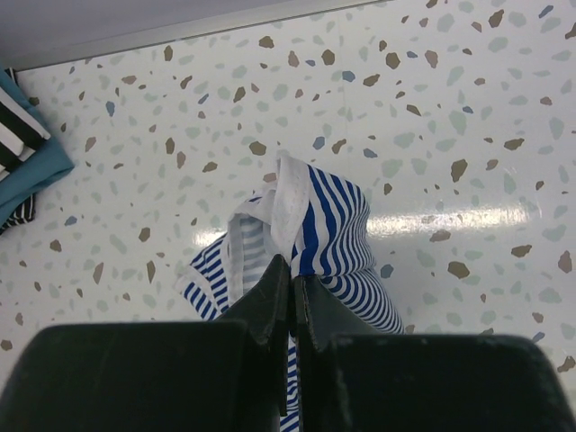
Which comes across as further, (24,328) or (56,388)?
(24,328)

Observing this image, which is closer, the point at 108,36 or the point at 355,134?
the point at 355,134

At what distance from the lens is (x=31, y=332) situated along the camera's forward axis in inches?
17.83

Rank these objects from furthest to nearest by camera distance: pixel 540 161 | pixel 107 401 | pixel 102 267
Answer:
1. pixel 102 267
2. pixel 540 161
3. pixel 107 401

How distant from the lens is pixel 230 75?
421 mm

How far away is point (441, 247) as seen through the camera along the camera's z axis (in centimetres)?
36.1

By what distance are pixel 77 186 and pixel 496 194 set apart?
0.49 m

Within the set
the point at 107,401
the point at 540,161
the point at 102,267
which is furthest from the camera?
the point at 102,267

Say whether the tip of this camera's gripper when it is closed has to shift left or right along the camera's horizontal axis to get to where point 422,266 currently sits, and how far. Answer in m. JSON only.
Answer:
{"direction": "right", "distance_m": 0.132}

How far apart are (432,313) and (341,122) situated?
8.79 inches

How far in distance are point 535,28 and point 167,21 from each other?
16.50 inches

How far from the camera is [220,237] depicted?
0.41m

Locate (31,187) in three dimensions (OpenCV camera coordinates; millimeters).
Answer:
(-332, -43, 441)

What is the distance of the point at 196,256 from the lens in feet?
1.33

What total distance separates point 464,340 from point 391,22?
43.2 centimetres

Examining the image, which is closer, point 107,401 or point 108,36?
point 107,401

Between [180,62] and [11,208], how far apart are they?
27.9 centimetres

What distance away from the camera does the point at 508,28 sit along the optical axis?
1.188 ft

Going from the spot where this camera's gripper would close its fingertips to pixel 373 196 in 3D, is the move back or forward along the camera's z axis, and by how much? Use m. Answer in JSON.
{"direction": "forward", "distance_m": 0.229}

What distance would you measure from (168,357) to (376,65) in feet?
1.35

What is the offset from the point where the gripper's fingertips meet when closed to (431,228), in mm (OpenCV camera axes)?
(142, -11, 215)

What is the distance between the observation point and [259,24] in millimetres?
419

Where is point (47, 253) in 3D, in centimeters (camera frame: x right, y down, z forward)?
(-32.3, 4.1, 45.6)

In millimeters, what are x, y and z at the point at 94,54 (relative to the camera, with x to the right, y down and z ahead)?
(-269, -223, 467)

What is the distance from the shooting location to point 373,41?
0.39 m

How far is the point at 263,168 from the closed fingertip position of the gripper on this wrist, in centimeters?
26.9

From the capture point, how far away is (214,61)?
427 mm
